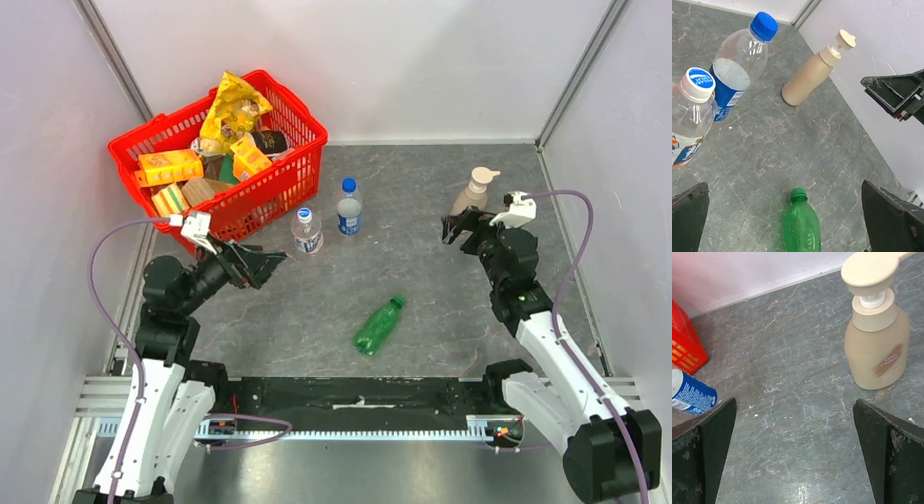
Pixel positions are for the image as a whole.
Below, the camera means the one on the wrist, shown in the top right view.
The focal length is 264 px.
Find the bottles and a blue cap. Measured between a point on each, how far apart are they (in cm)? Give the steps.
Bottles: at (802, 235), depth ≈ 42.5 cm
Blue cap: at (764, 23), depth ≈ 30.1 cm
Offset across the image ≈ 28.7 cm
Depth offset = 42.5 − 30.1 = 12.4 cm
Straight-line distance = √(offset across the image² + depth offset²) = √(28.7² + 12.4²) = 31.3 cm
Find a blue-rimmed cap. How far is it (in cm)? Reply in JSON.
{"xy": [698, 81], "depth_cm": 24.7}
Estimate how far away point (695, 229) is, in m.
0.127
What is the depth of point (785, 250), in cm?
44.8
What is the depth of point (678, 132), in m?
0.264
